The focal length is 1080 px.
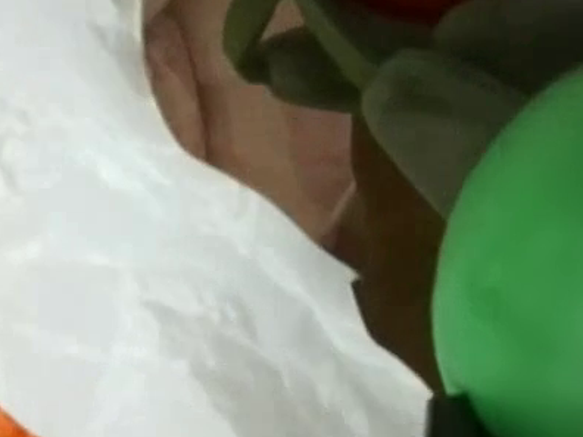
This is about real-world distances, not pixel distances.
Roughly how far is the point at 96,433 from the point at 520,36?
117mm

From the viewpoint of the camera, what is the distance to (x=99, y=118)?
0.199 meters

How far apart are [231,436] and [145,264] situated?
0.035 meters

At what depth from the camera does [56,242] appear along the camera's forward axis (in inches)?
8.34

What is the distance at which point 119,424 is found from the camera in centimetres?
21.4

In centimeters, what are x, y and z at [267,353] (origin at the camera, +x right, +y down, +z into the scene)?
(-0.4, 2.5, 20.3)

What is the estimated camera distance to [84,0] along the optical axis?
0.633 ft

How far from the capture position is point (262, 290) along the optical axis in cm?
20.0

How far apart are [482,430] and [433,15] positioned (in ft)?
0.393

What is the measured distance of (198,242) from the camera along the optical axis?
0.202 meters

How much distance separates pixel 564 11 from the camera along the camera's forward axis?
0.224 meters

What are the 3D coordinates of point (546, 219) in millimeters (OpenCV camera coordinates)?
(32, 0, 134)

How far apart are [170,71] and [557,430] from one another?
0.243 meters

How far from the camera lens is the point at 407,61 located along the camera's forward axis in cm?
22.1

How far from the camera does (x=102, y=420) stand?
0.706ft

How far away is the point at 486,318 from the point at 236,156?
0.772ft

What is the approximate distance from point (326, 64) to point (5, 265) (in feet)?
0.251

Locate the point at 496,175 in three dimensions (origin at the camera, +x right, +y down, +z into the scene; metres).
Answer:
(0.028, -0.006, 0.146)
